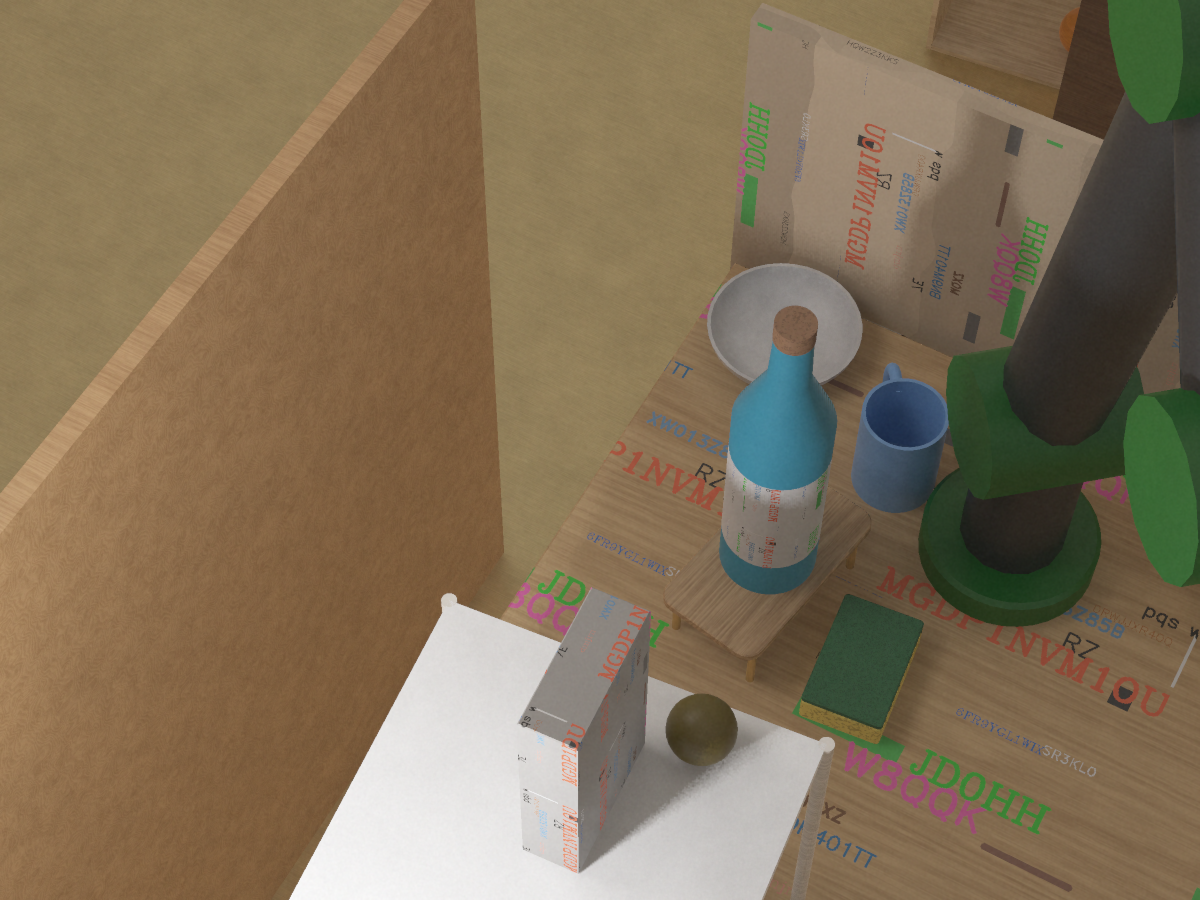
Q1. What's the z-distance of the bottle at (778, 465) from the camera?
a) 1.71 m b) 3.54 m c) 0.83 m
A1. a

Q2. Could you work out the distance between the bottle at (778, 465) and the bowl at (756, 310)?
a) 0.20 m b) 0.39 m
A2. b

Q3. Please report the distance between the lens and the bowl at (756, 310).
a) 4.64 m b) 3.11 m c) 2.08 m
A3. c

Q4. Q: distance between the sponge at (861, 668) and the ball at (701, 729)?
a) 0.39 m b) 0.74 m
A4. a

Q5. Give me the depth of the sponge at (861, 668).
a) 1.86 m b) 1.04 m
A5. a

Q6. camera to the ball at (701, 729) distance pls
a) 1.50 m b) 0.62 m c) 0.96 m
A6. a

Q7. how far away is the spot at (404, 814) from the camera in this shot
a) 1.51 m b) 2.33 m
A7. a

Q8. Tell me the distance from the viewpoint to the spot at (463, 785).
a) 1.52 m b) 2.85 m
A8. a

